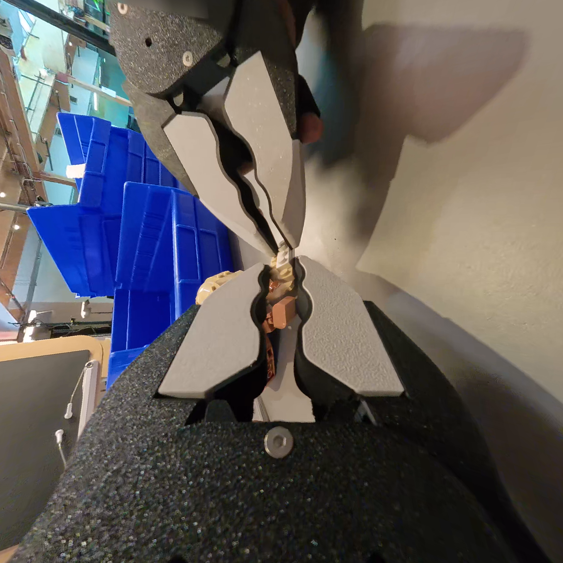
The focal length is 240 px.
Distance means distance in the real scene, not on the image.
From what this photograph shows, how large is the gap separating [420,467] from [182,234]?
28.8cm

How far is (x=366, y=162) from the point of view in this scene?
0.156m

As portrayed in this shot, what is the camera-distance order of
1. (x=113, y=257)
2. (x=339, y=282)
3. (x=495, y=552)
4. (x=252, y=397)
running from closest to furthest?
(x=495, y=552)
(x=252, y=397)
(x=339, y=282)
(x=113, y=257)

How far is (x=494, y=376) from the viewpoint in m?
0.097

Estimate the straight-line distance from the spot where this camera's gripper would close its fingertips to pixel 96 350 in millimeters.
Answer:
567

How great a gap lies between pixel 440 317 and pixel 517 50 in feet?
0.383

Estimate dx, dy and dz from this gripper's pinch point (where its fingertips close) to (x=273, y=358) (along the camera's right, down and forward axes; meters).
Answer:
(-0.007, 0.084, 0.084)

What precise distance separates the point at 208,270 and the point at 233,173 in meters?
0.155

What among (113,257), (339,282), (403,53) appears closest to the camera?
(339,282)

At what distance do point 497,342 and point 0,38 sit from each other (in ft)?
22.576

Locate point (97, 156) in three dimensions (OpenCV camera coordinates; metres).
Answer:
(-0.289, -0.197, 0.372)

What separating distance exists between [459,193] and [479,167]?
0.012m

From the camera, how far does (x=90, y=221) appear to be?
0.344 m

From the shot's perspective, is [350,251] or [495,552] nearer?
[495,552]

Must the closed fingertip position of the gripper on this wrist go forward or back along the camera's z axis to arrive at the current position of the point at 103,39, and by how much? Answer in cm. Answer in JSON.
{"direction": "forward", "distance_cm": 88.0}

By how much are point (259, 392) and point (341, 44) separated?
248mm

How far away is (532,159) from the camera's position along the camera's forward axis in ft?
0.303

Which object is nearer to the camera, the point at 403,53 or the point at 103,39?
the point at 403,53

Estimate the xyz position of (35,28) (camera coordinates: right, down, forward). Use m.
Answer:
(-4.603, -4.740, 4.417)

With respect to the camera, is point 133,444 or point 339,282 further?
point 339,282

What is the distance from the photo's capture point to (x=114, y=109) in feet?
15.712

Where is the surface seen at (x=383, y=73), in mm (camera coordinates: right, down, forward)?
(65, -132, 150)

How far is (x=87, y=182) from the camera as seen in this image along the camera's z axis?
1.115ft

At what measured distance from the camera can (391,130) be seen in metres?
0.144

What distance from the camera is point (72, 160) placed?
45.8cm

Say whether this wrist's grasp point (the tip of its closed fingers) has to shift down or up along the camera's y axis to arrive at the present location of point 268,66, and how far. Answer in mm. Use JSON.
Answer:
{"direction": "up", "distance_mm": 90}

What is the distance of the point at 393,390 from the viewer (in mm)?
63
